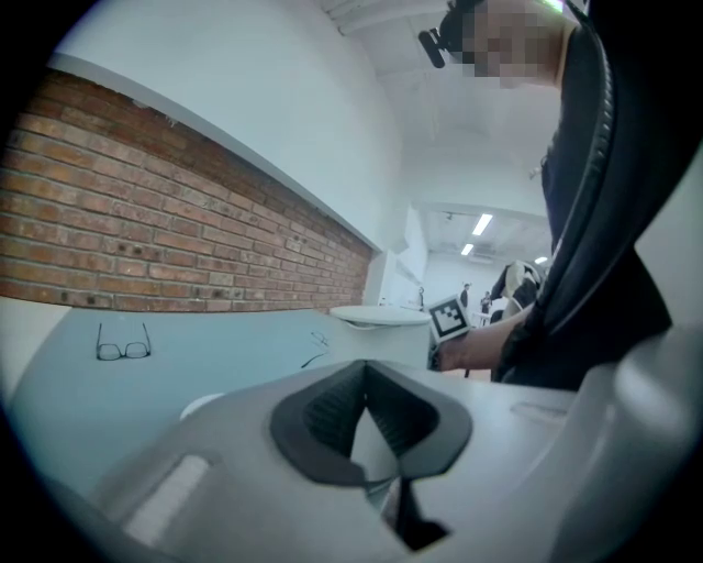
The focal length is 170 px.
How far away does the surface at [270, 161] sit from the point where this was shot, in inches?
22.0
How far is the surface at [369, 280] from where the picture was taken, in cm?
191.0
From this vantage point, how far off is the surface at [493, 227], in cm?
312.1
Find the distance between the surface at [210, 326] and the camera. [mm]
463
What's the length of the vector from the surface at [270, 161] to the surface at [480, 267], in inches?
214.8
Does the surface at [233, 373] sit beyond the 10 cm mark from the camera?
Yes.
